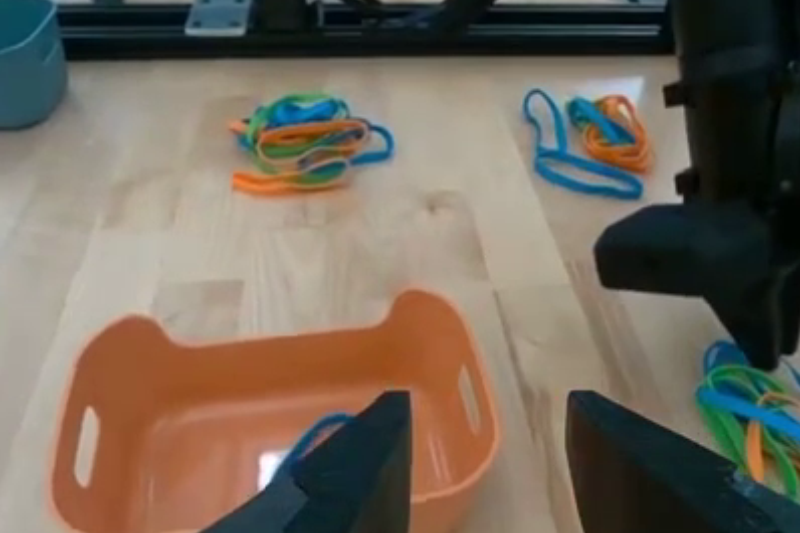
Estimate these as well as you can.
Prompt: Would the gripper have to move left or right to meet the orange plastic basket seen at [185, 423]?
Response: left

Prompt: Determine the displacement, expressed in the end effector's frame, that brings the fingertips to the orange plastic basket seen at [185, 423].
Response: left by 12.1 cm / down by 8.9 cm / forward by 16.1 cm

